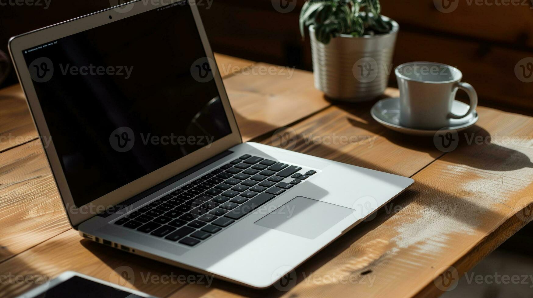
**How broad is the ribbed planter? Tell me briefly.**
Maybe 5.0 inches.

**Could you figure out which of the black keyboard key at pixel (x=248, y=206) and the ribbed planter is farther away? Tell me briefly.**
The ribbed planter is deeper.

**Please, the length of the white saucer? Tell me briefly.**
My estimate is 6.1 inches.

**Can you estimate how long the laptop keyboard is? Tell me briefly.**
Best guess, 9.3 inches.

**Please report the distance between the lens and the white coffee cup. Tell me briefly.**
Roughly 42.6 inches.

**Which one is farther, camera-wise: the white saucer or the laptop keyboard? Tell me briefly.**
The farther one is the white saucer.

**Determine the physical width of the white coffee cup. Tell me briefly.**
Somewhere near 3.6 inches.

